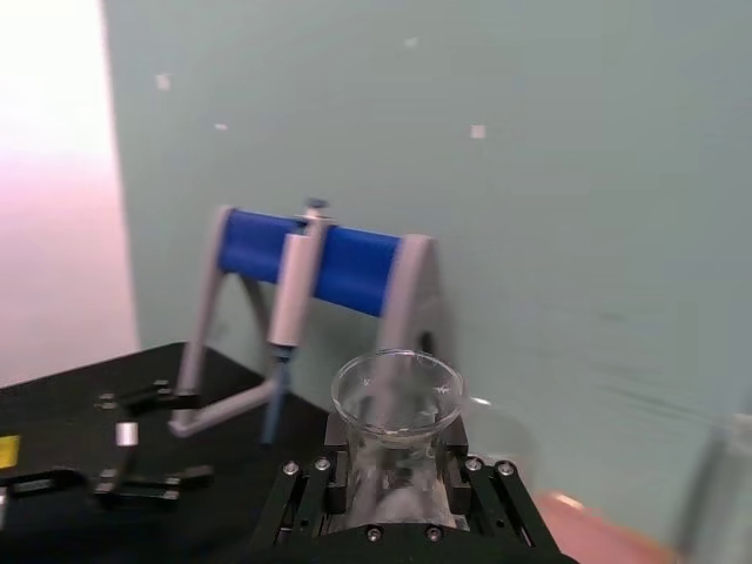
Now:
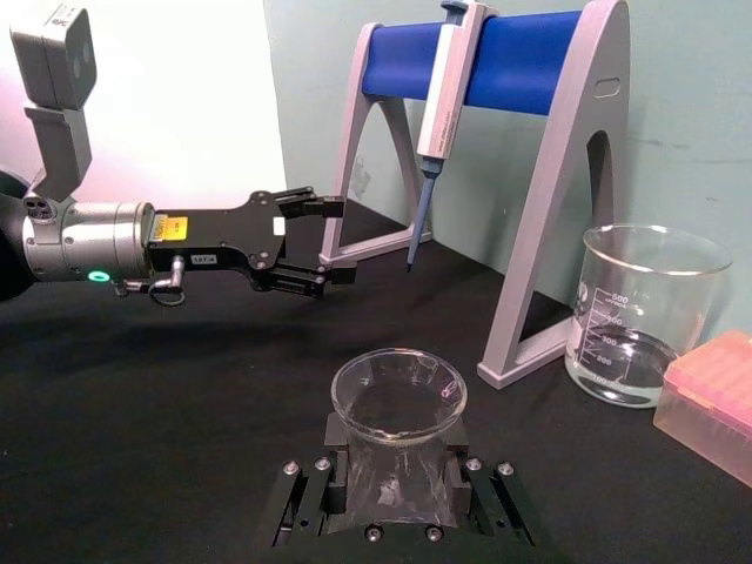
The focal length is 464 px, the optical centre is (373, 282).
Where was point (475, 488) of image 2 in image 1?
on the gripper
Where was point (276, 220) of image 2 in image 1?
[124, 426]
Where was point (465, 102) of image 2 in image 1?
[313, 295]
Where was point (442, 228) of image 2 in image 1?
[300, 382]
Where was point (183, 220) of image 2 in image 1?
[11, 440]
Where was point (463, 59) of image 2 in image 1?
[309, 262]
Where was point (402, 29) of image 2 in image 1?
[255, 219]
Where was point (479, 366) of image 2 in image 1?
hidden
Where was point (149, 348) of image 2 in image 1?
out of view
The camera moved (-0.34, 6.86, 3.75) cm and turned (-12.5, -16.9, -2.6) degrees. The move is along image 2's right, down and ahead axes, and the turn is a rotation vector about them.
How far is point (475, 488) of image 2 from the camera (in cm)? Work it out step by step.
Match in image 1: it moves with the camera, so can't triangulate
Estimated depth ≈ 13.1 cm
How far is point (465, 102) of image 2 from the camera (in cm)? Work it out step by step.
Match in image 1: (313, 295)
Lens distortion: small
With the camera's turn undone = (313, 295) rotated by (12.5, 16.9, 2.6) degrees = (453, 192)
Disparity in y = 192 - 102 = 90 px
Pixels from centre = 192 - 282 = -90 px
Depth = (focal length * move down - pixels from centre * move ahead) / disparity = (464 * 6.86 - (-90) * 3.75) / 90 = (3183.04 - (-337.5)) / 90 = 3520.54 / 90 = 39.1 cm
